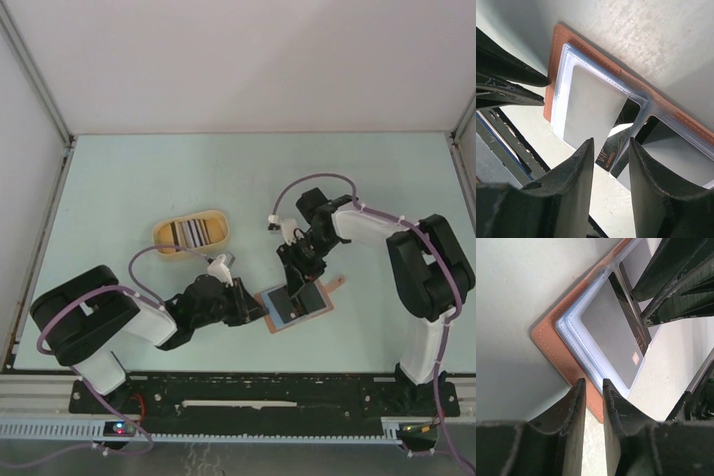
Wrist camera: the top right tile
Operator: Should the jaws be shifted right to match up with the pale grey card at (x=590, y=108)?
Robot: no
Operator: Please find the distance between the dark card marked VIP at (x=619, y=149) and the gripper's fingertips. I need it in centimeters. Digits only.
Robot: 1.8
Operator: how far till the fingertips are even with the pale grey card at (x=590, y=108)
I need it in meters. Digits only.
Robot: 0.027
